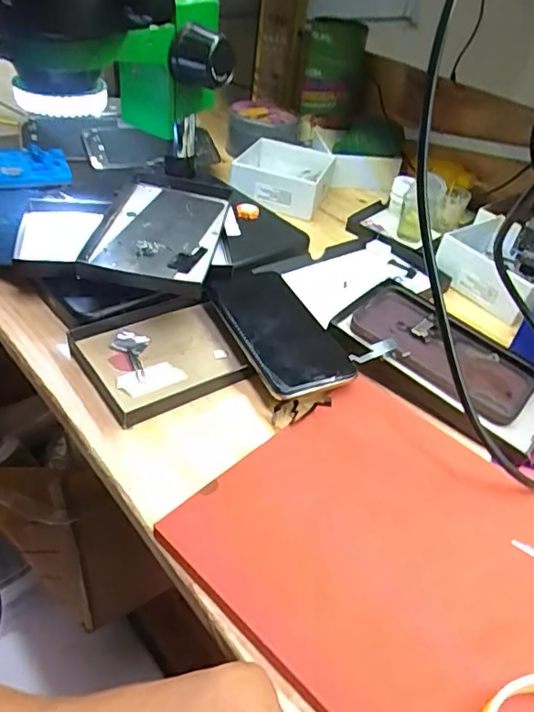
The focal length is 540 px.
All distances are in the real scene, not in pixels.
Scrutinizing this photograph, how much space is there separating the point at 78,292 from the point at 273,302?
0.153 meters

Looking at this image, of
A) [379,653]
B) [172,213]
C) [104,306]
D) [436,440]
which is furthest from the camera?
[172,213]

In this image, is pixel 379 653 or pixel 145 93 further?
pixel 145 93

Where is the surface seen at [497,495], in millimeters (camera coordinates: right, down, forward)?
(147, 89, 345)

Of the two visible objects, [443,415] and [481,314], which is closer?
[443,415]

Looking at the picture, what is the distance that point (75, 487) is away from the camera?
685mm

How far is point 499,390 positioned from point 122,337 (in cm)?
29.4

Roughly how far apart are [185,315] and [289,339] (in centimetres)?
9.6

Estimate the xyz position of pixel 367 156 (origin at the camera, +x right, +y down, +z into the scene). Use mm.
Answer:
(117, -234, 634)

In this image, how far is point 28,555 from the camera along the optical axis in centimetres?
71.2

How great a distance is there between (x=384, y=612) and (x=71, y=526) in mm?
525

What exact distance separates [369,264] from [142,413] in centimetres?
29.2

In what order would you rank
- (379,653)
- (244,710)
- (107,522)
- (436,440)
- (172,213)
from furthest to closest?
(107,522) > (172,213) > (436,440) > (379,653) > (244,710)

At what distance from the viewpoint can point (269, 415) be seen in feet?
1.262

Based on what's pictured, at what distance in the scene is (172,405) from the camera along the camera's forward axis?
0.375 m

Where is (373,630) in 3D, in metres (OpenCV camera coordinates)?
(0.054, 0.138, 0.273)

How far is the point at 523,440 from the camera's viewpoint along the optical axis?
387mm

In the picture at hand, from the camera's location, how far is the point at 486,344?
443mm

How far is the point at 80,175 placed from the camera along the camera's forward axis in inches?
23.00

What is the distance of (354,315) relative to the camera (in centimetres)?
44.0

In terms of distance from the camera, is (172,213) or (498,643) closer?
(498,643)

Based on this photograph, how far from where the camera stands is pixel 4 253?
0.445 m

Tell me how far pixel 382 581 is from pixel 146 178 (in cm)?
40.9
